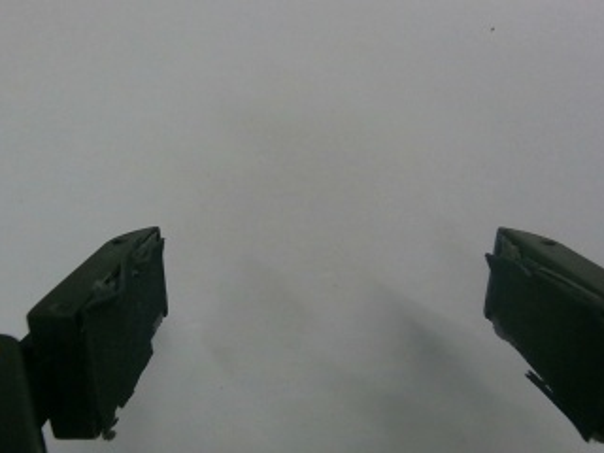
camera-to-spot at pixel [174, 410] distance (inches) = 4.2
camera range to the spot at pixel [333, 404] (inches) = 4.4
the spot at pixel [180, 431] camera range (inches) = 4.2
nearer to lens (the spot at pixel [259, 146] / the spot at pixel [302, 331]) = spot at pixel [302, 331]
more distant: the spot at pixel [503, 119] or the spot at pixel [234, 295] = spot at pixel [503, 119]
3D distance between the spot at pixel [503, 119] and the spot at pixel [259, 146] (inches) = 3.9
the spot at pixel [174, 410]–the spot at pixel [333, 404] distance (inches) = 1.7
